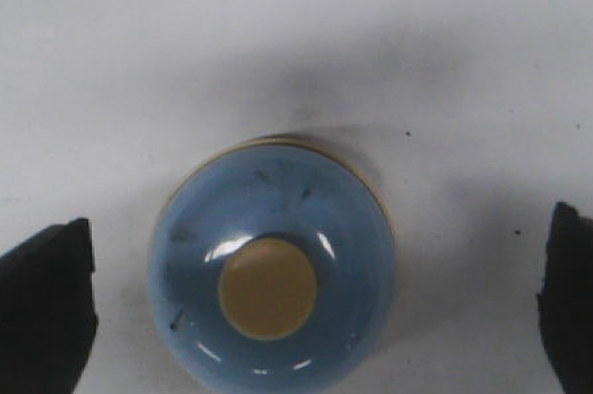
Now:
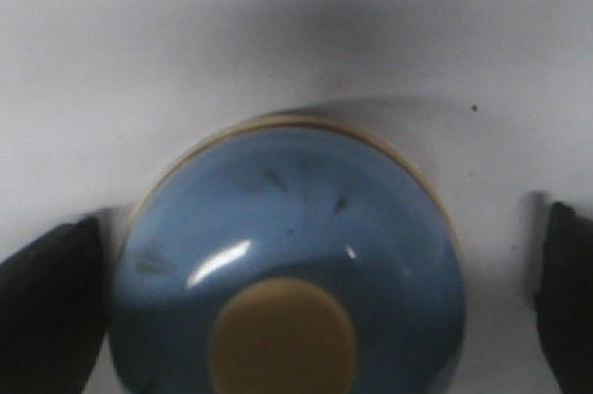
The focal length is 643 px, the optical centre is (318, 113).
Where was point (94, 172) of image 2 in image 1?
[131, 183]
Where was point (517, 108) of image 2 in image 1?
[438, 133]
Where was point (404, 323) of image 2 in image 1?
[349, 271]
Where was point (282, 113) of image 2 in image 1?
[268, 138]
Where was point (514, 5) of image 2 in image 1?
[434, 60]
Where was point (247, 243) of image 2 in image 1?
[245, 219]
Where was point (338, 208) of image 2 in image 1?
[305, 195]
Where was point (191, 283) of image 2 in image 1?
[207, 245]
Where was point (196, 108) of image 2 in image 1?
[205, 135]
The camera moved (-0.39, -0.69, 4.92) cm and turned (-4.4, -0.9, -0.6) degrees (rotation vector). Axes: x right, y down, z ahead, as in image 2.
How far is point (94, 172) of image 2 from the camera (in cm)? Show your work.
In image 1: (131, 183)
Lens distortion: small
Without the rotation = (131, 183) rotated by (4.4, 0.9, 0.6) degrees = (142, 131)
Parallax in x = 142 - 94 = 48 px
Pixels from centre = 142 - 318 = -176 px
Depth = (focal length × move right - pixels from centre × move ahead) / parallax = (643 × (-0.39) - (-176) × 4.92) / 48 = (-250.77 - (-865.92)) / 48 = 615.15 / 48 = 12.8 cm
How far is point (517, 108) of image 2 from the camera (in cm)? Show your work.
In image 1: (438, 133)
Lens distortion: small
Without the rotation = (438, 133) rotated by (4.4, 0.9, 0.6) degrees = (449, 85)
Parallax in x = 449 - 517 = -68 px
Pixels from centre = 449 - 318 = 131 px
Depth = (focal length × move right - pixels from centre × move ahead) / parallax = (643 × (-0.39) - 131 × 4.92) / (-68) = (-250.77 - 644.52) / (-68) = -895.29 / (-68) = 13.2 cm
